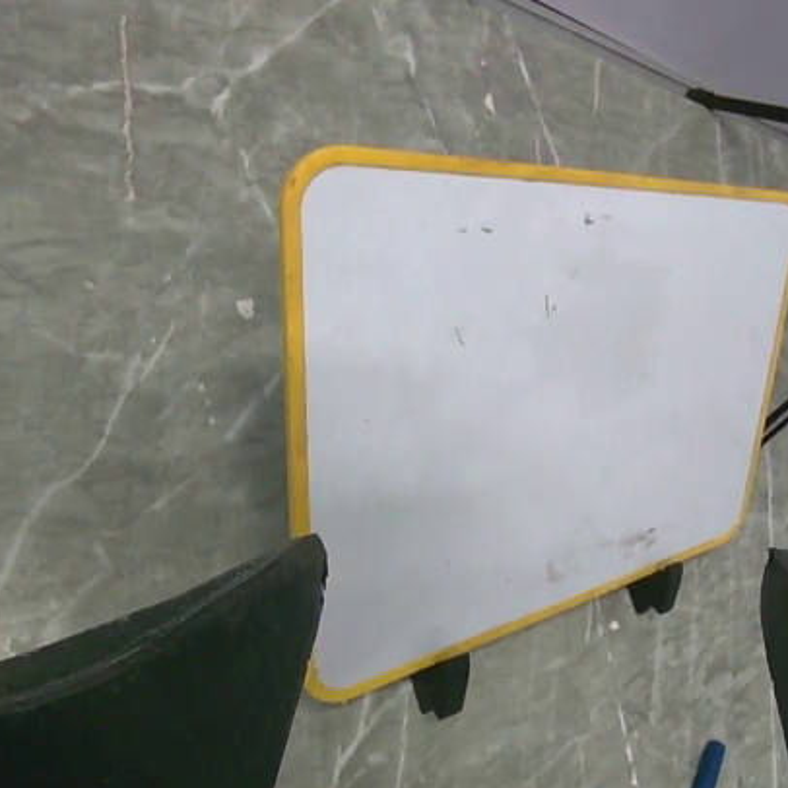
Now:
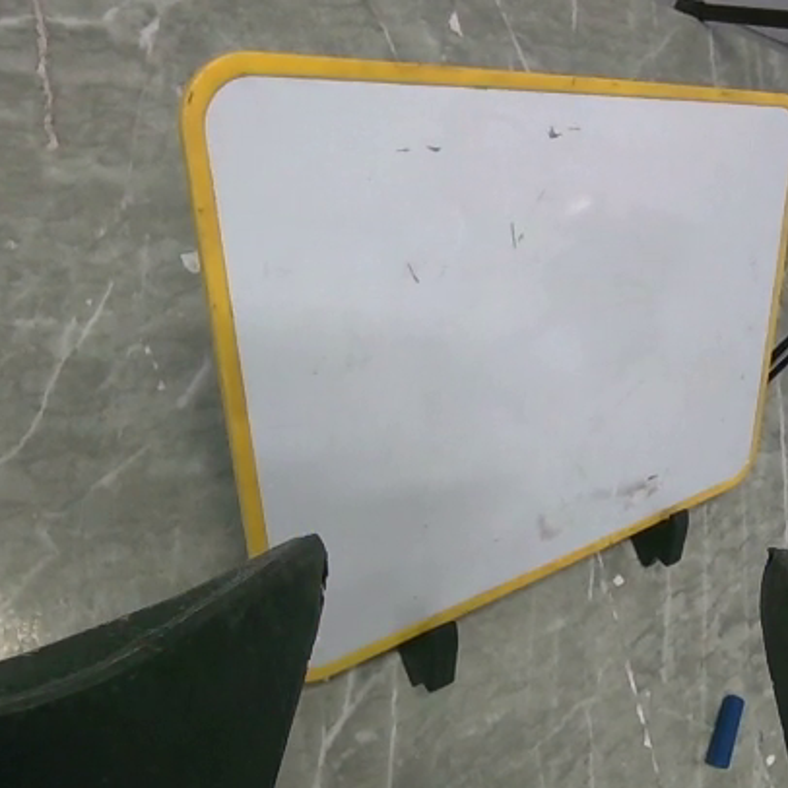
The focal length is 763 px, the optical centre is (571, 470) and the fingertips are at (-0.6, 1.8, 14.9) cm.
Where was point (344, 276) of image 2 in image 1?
[401, 337]
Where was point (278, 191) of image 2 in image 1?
[354, 262]
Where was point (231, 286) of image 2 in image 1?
[307, 342]
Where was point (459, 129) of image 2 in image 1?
[509, 214]
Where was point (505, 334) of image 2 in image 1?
[532, 393]
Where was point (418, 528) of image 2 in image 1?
[440, 564]
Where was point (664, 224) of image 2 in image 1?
[677, 302]
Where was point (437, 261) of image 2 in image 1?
[480, 326]
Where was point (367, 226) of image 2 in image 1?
[425, 294]
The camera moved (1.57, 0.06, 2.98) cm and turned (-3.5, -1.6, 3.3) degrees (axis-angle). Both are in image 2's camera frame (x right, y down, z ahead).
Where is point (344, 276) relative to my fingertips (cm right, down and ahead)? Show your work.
Same point in image 1: (401, 337)
Lens distortion: small
Corrected for the turn = (401, 337) rotated by (3.5, 1.6, -3.3) degrees = (413, 299)
Disparity in x = 413 - 344 = 69 px
Pixels from centre = 413 - 571 = -158 px
Depth = (focal length × move right - pixels from centre × move ahead) / disparity = (763 × 1.57 - (-158) × 2.98) / 69 = (1197.91 - (-470.84)) / 69 = 1668.75 / 69 = 24.2 cm
Right of the camera = (x - centre x) × depth / focal length = (344 - 571) × 24.2 / 763 = -7.2 cm
Down from the camera = (y - centre y) × depth / focal length = (276 - 470) × 24.2 / 763 = -6.2 cm
Offset = (right, down, depth) - fingertips = (-7.2, -6.2, 24.2) - (-0.6, 1.8, 14.9) = (-6.6, -8.0, 9.3) cm
Between the fingers? no
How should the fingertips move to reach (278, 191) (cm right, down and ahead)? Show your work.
Same point in image 1: (354, 262)
Lens distortion: small
Corrected for the turn = (354, 262) rotated by (3.5, 1.6, -3.3) degrees = (360, 225)
Disparity in x = 360 - 278 = 82 px
Pixels from centre = 360 - 571 = -211 px
Depth = (focal length × move right - pixels from centre × move ahead) / disparity = (763 × 1.57 - (-211) × 2.98) / 82 = (1197.91 - (-628.78)) / 82 = 1826.69 / 82 = 22.3 cm
Right of the camera ≈ -8.7 cm
Down from the camera ≈ -8.3 cm
Offset = (right, down, depth) - fingertips = (-8.7, -8.3, 22.3) - (-0.6, 1.8, 14.9) = (-8.1, -10.1, 7.4) cm
Between the fingers? no
